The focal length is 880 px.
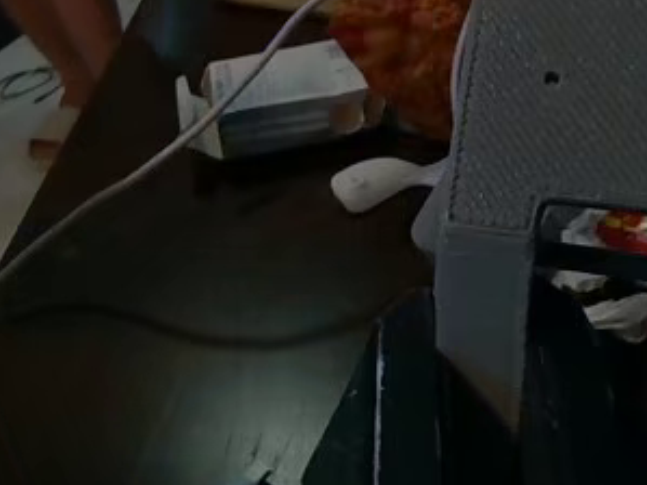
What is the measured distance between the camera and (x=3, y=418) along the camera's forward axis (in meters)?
0.333

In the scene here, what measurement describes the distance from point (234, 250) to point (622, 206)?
1.024 ft

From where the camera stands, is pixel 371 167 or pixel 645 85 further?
pixel 371 167

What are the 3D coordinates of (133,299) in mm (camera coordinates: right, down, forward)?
(-78, 23, 375)

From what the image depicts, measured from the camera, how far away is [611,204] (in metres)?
0.085

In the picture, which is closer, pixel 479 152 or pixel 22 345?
pixel 479 152

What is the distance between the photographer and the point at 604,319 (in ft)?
0.978

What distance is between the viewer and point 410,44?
14.83 inches

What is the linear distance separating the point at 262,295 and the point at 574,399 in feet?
0.948

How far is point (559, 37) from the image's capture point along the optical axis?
0.287 ft

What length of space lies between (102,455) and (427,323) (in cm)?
24.3

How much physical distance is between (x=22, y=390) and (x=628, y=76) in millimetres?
304

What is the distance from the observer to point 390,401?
80 mm

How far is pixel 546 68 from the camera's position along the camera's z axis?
8.7 cm

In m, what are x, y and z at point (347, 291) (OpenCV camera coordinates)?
(0.010, 0.019, 0.357)

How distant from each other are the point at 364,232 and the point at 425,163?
2.05 inches

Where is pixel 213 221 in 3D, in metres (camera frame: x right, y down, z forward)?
(-0.050, -0.010, 0.408)

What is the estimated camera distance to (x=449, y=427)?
80mm

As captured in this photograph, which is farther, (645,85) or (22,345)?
(22,345)

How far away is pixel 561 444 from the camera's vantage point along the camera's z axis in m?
0.074

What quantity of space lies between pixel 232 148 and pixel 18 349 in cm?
13.6
